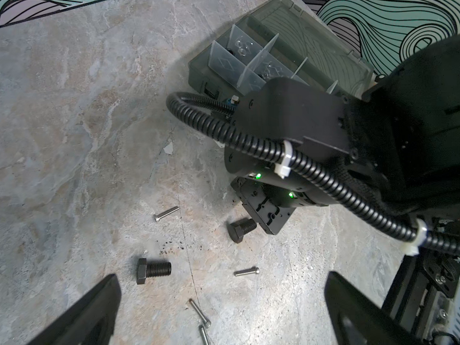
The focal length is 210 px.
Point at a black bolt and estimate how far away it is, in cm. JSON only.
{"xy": [158, 268], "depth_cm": 26.7}
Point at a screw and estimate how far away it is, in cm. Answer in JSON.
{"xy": [254, 270], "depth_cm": 30.4}
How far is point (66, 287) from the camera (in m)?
0.247
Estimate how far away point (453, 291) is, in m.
0.374
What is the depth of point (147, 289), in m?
0.266
